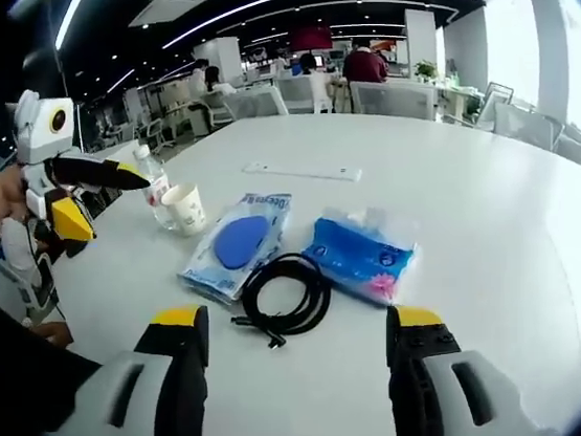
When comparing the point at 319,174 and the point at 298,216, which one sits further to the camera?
the point at 319,174

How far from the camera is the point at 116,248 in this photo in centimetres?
41.2

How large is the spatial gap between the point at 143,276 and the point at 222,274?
17.7 cm

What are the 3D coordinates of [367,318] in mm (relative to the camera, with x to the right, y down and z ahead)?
(97, 126, 246)

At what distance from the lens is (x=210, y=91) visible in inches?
114.37

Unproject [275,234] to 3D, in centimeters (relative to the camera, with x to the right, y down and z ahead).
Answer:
(-2.4, 2.7, 36.8)

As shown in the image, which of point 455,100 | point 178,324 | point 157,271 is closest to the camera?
point 178,324

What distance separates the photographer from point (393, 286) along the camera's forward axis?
0.24 m

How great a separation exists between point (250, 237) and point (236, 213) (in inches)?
3.17

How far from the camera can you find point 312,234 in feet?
1.23

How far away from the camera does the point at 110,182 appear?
0.576 feet

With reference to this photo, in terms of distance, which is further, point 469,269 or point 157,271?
point 157,271

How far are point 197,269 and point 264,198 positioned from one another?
0.628 feet

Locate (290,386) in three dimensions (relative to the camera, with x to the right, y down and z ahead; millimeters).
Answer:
(0, 187, 194)

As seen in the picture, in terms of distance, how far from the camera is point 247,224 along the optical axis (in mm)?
397

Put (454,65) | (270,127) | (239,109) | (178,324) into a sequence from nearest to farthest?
1. (178,324)
2. (270,127)
3. (239,109)
4. (454,65)

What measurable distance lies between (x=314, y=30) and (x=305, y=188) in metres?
4.03

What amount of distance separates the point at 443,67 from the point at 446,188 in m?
5.07

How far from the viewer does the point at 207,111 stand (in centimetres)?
329.9

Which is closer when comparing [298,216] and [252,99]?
[298,216]

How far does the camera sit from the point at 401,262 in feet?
0.79

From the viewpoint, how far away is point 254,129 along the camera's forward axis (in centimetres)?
95.9

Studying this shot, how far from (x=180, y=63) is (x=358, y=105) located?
5.76m
